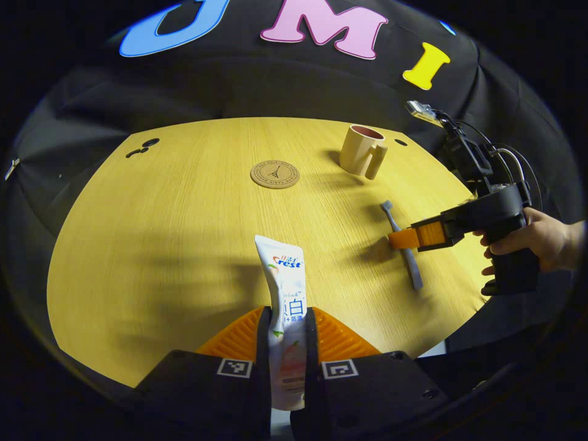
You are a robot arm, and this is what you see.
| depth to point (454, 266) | 0.25m |
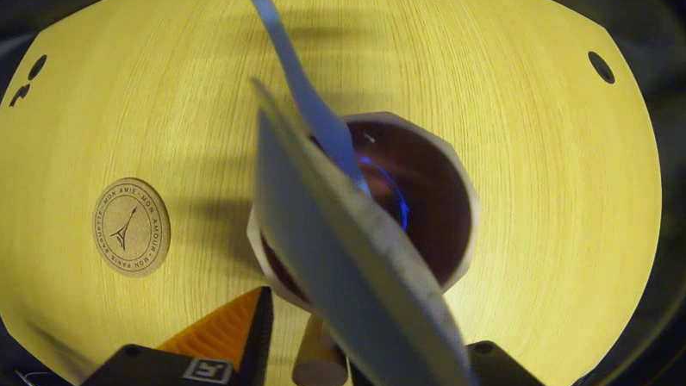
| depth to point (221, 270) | 0.18m |
